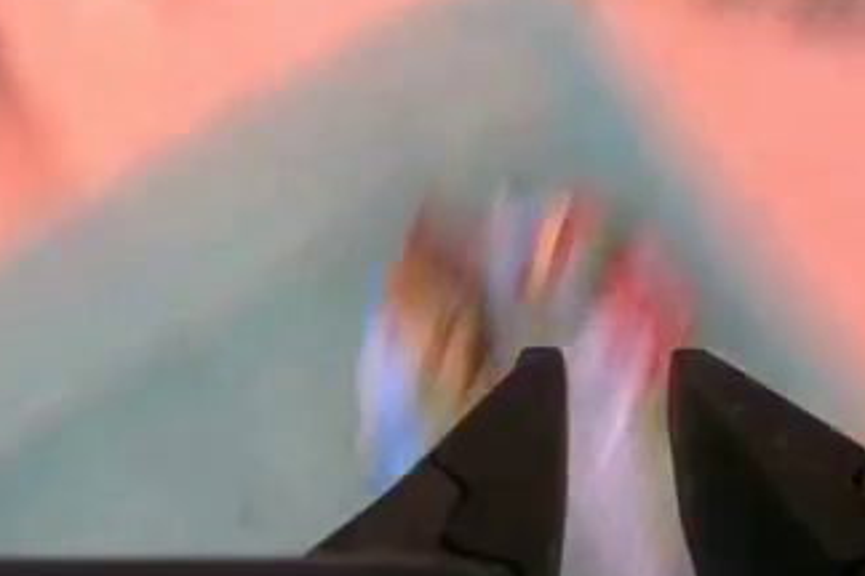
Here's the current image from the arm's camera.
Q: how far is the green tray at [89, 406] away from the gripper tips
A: Something like 16.7 centimetres.
